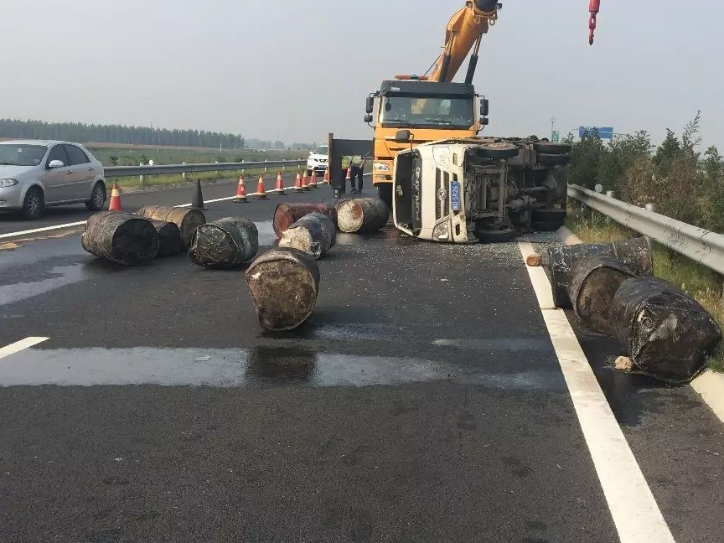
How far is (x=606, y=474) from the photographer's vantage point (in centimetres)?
408

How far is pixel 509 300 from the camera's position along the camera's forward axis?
8.94 meters

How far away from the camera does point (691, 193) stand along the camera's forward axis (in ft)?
37.8

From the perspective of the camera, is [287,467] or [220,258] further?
[220,258]

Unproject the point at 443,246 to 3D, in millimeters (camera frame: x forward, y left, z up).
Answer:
(13821, -1320, 399)

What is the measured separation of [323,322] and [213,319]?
996 mm

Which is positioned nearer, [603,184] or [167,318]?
[167,318]

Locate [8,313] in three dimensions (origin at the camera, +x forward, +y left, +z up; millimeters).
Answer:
(8107, 3214, -384)

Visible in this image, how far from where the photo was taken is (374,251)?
12969 millimetres

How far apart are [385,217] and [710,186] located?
25.2 ft

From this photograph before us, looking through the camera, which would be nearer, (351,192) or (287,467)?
(287,467)

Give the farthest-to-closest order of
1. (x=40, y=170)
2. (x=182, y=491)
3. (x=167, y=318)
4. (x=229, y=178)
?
(x=229, y=178) > (x=40, y=170) > (x=167, y=318) > (x=182, y=491)

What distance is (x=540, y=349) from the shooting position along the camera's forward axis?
6720mm

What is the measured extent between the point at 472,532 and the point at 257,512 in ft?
3.01

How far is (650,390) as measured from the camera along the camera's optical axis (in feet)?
18.2

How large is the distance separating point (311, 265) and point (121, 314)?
6.28ft

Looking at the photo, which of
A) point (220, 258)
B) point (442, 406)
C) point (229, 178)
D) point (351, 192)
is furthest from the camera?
point (229, 178)

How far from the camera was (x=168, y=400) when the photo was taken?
17.6 feet

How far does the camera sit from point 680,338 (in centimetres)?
560

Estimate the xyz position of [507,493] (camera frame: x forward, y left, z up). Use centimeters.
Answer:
(388, -66, -100)

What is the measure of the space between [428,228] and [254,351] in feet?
26.3

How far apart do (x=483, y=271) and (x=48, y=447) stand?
7282 millimetres

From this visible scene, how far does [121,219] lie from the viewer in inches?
445
